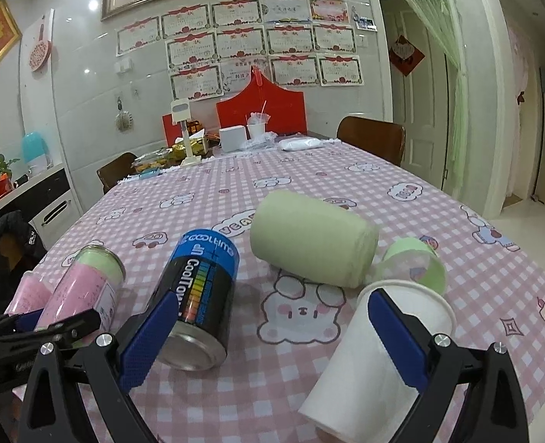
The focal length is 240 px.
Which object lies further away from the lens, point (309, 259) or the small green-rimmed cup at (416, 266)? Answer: point (309, 259)
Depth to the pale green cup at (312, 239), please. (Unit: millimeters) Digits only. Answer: 196
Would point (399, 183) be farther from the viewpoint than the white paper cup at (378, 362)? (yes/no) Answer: yes
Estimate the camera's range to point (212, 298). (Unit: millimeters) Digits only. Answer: 154
